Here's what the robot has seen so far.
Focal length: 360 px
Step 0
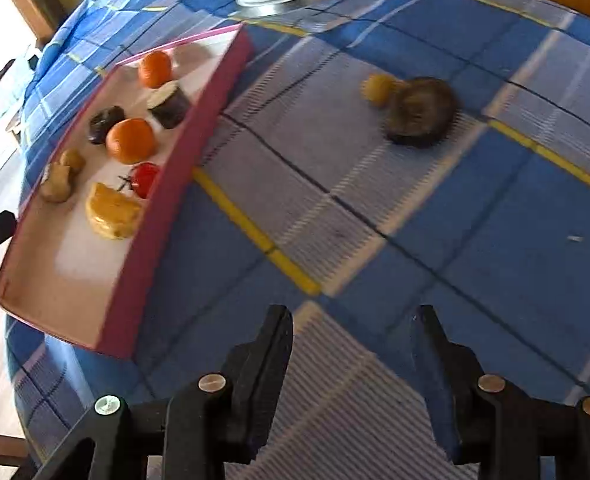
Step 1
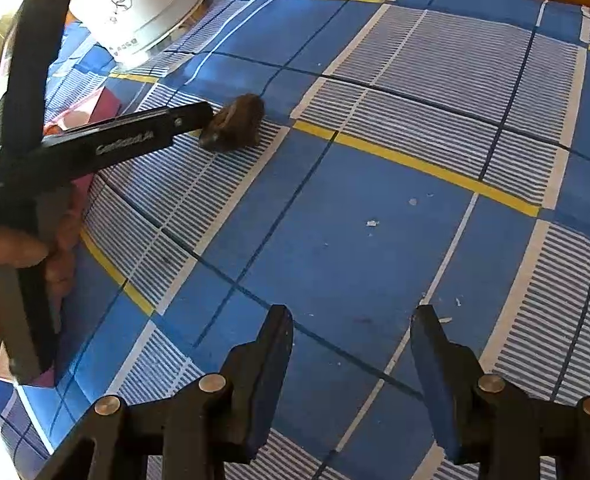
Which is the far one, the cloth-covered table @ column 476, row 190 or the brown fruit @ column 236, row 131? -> The brown fruit is further.
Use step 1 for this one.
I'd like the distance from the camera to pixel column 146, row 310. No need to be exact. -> It's roughly 0.21 meters from the lens.
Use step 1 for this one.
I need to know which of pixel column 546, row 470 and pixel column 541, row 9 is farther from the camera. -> Pixel column 541, row 9 is the more distant one.
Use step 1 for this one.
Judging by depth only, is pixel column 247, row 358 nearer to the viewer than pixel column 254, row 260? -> yes
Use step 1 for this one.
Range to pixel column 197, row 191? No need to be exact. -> Around 0.24 meters.
